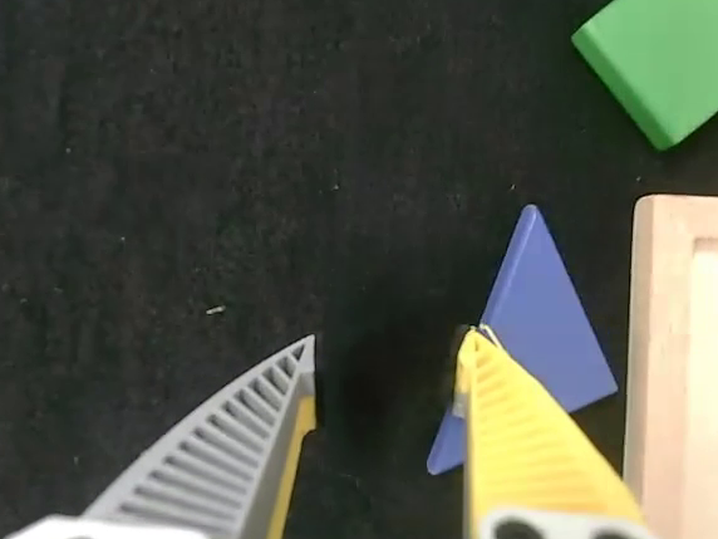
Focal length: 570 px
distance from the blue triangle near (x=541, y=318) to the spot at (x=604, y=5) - 3.0 inches
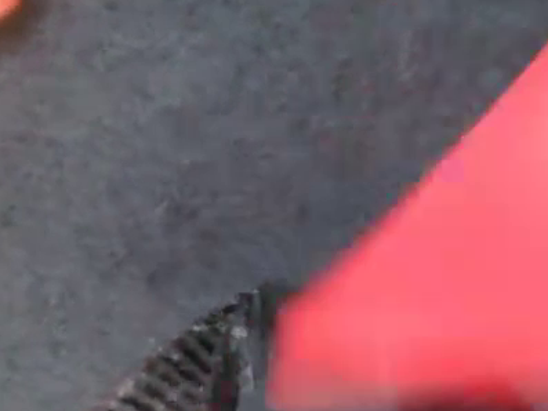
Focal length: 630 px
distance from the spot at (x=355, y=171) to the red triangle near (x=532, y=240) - 1.3 inches
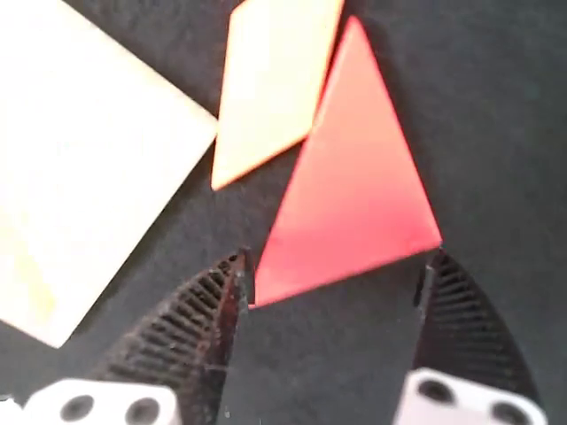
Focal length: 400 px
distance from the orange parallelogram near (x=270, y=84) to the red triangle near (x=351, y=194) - 1.6 inches
